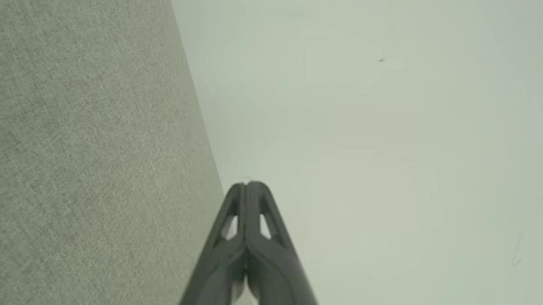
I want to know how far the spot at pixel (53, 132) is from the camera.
7.6 in.
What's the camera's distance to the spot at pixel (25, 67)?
7.1 in.
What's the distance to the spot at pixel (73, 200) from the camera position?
7.9 in.
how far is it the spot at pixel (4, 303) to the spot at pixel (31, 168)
2.7 in.
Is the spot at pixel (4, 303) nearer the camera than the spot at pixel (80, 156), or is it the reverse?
The spot at pixel (4, 303).
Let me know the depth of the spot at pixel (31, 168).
6.8 in.
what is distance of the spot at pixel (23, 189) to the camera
6.5 in.
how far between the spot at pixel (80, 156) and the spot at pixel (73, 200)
1.2 in.
